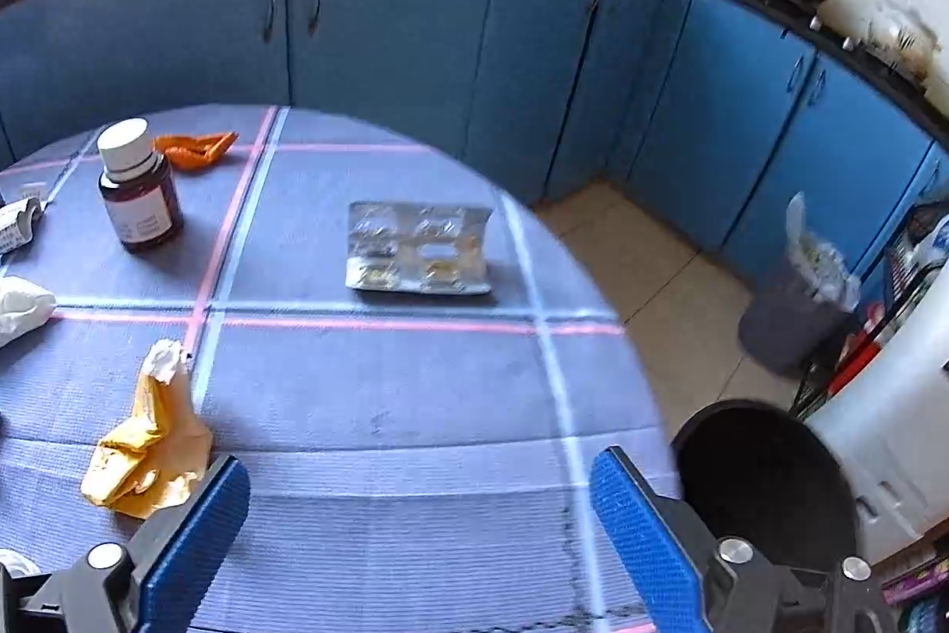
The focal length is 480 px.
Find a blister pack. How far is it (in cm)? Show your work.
Location: (421, 248)
Edges: (348, 245), (484, 251)
Apparent size = sqrt((484 - 348)^2 + (251 - 245)^2) = 136 px
Real size ≈ 7.3 cm
Distance from the camera = focal length * real size / apparent size = 480 * 7.3 / 136 = 25.8 cm
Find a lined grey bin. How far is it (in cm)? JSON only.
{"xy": [802, 302], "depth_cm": 86.3}
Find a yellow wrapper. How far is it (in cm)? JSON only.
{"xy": [148, 450], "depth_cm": 16.0}
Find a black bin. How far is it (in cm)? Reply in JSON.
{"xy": [763, 497], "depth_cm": 33.9}
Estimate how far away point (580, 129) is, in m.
1.161
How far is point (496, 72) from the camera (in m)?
0.822
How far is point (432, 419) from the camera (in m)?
0.199
